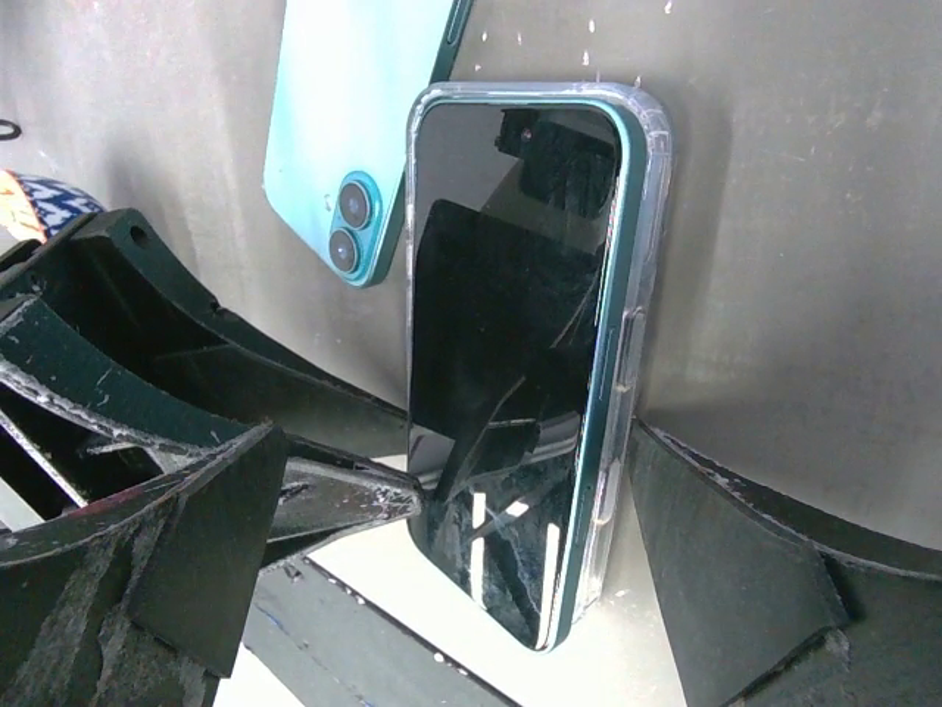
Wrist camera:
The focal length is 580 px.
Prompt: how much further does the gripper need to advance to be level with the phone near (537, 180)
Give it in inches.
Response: 1.2 inches

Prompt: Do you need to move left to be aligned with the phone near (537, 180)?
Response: no

